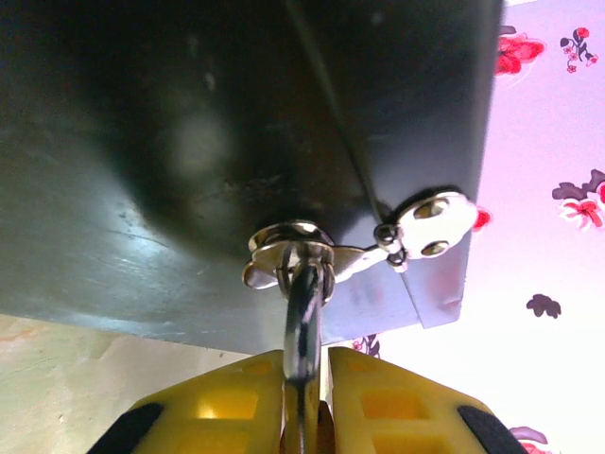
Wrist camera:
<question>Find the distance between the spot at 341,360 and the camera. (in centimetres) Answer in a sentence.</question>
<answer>Judging by eye, the spot at 341,360 is 8.0 cm from the camera.</answer>
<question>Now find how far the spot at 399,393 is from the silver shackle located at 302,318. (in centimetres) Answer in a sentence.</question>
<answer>Measured point to point, the silver shackle located at 302,318 and the spot at 399,393 are 2.7 cm apart.</answer>
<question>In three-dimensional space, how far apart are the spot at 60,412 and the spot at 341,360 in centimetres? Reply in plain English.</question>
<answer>Straight-line distance, the spot at 60,412 to the spot at 341,360: 11.5 cm.</answer>
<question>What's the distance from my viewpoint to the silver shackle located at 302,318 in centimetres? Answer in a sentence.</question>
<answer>Measured from the camera, the silver shackle located at 302,318 is 5.9 cm away.</answer>
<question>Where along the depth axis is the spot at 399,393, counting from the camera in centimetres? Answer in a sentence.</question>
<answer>Along the camera's viewing axis, the spot at 399,393 is 7.0 cm out.</answer>
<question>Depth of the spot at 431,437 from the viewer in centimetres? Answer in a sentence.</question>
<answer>Judging by eye, the spot at 431,437 is 5.7 cm from the camera.</answer>
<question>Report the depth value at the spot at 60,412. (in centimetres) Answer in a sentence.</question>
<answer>Relative to the camera, the spot at 60,412 sits at a depth of 13.2 cm.</answer>
